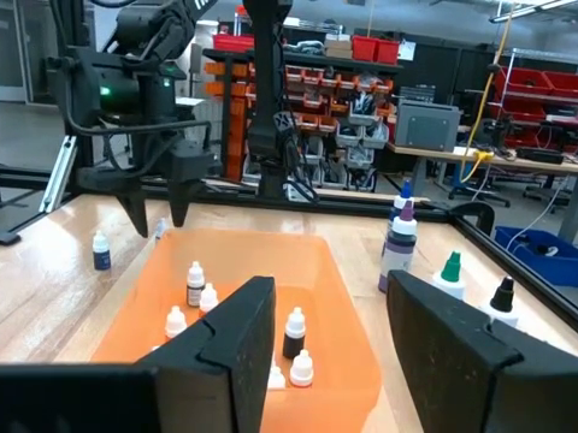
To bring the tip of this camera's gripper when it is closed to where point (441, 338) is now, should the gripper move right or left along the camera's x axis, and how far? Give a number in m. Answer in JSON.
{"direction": "right", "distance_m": 0.017}

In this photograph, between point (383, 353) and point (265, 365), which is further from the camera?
point (383, 353)

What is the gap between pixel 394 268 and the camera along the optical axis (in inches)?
18.89

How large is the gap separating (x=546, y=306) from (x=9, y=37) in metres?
5.64

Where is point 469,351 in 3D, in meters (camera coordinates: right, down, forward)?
(0.031, 0.023, 0.065)

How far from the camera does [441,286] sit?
321mm

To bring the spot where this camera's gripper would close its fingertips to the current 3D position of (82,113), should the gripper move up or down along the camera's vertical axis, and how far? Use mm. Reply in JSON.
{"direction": "up", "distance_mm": 123}

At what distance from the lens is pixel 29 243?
1.721 ft

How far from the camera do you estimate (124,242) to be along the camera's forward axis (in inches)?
21.89

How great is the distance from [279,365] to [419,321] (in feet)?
0.94

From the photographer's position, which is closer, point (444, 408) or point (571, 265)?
point (444, 408)

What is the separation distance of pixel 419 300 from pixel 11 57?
571.1 cm

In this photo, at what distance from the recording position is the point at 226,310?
0.254ft

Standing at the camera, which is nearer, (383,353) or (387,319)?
(383,353)

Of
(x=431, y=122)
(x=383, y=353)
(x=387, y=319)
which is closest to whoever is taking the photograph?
(x=383, y=353)

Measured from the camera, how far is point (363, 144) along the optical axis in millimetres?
2196

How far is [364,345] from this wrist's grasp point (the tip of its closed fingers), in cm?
19.4

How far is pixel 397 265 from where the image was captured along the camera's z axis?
0.48 m

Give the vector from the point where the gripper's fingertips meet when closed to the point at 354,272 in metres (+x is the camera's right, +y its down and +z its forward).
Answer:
(0.079, 0.059, 0.428)

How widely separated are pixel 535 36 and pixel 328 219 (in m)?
5.15

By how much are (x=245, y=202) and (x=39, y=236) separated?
1.110 ft

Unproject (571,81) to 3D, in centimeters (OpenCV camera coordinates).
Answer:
(260.0, -124.6, 348.4)

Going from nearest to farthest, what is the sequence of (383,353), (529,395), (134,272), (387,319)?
(529,395)
(383,353)
(387,319)
(134,272)

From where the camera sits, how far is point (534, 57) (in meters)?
4.24

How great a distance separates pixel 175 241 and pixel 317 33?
7.849 ft

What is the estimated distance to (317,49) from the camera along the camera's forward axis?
7.139 feet

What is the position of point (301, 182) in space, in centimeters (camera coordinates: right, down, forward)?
(2.5, -6.7, 76.4)
